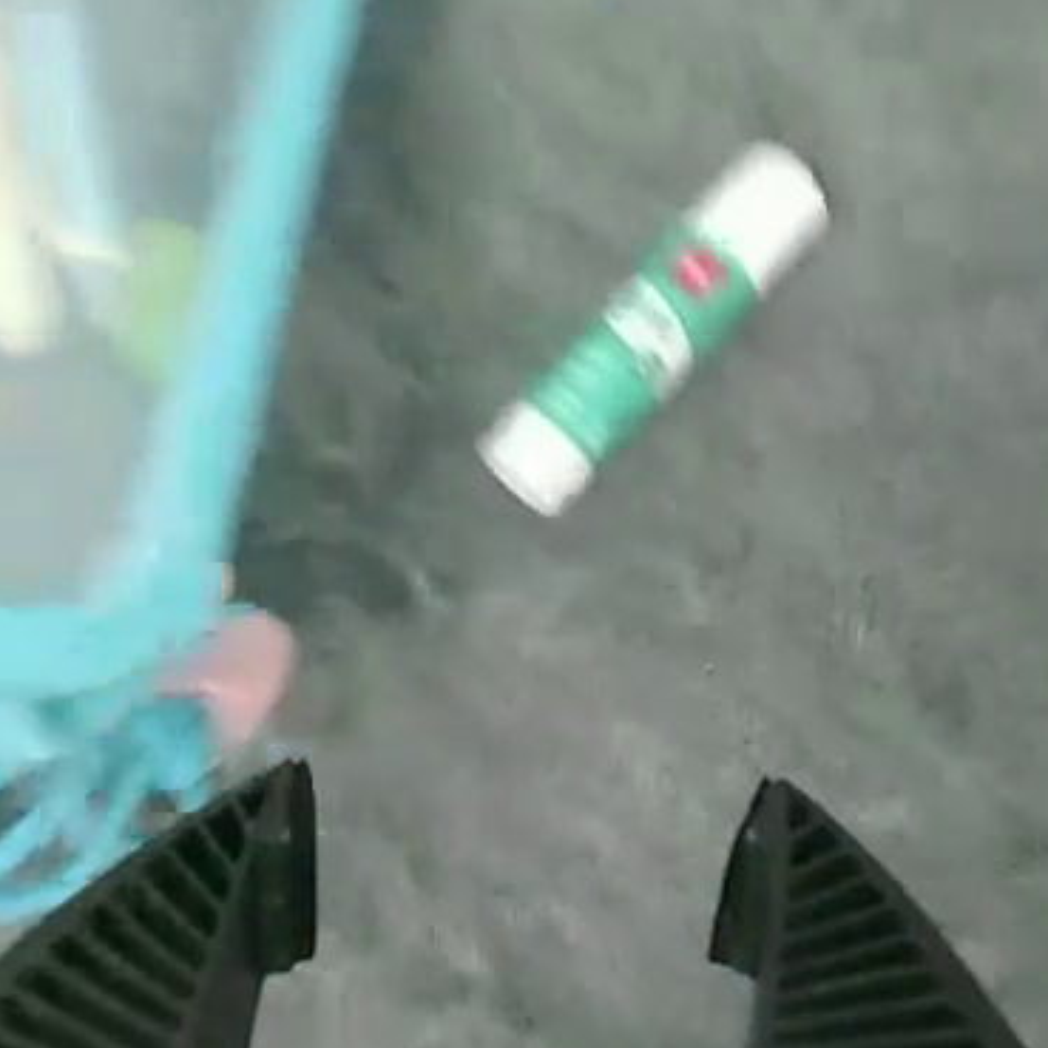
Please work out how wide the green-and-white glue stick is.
Approximately 2 centimetres
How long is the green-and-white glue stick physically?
Approximately 10 centimetres
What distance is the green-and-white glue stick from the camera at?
Approximately 27 centimetres
